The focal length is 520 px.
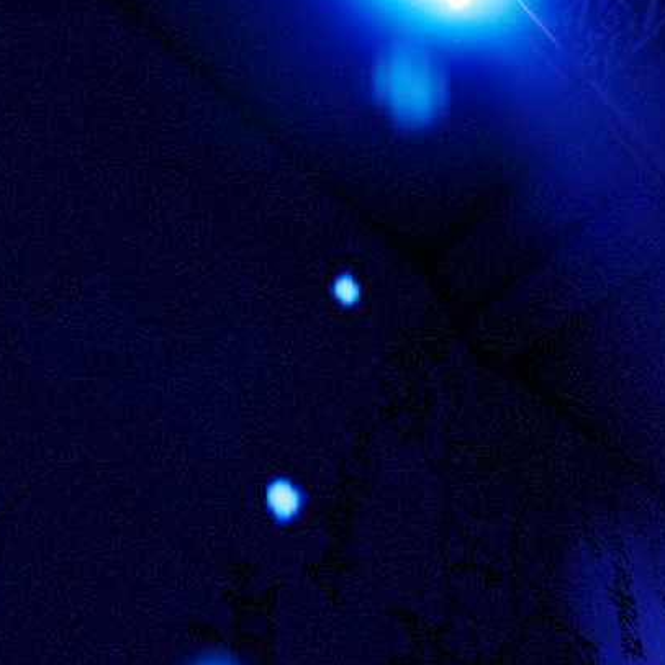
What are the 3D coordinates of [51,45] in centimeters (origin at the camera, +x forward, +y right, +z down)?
(356, -184, -185)

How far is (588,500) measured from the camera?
449cm

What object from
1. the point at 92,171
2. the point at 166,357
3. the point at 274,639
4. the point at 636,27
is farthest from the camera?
the point at 636,27

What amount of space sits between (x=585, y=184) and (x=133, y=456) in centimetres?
404

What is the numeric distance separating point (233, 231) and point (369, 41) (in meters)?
2.09

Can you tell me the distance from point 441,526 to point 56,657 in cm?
213

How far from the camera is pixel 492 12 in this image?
8.36 ft

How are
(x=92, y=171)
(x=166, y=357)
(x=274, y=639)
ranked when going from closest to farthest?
1. (x=274, y=639)
2. (x=166, y=357)
3. (x=92, y=171)

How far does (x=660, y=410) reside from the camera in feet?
17.0

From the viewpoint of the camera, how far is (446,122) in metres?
4.62

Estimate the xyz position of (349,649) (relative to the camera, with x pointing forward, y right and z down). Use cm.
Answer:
(211, 7, 135)

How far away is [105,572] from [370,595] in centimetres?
123

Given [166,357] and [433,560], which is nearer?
[166,357]

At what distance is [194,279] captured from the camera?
299 centimetres

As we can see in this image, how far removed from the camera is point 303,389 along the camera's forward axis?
2998 millimetres

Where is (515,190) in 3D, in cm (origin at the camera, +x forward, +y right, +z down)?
(477, 160, -121)

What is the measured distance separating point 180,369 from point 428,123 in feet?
10.7

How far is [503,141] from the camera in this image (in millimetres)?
4619

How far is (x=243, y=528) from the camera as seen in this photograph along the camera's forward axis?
2.16m

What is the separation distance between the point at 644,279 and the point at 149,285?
4.02 meters

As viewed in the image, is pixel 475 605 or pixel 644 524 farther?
pixel 644 524

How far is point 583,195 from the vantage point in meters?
4.40

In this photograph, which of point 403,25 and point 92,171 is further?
point 403,25
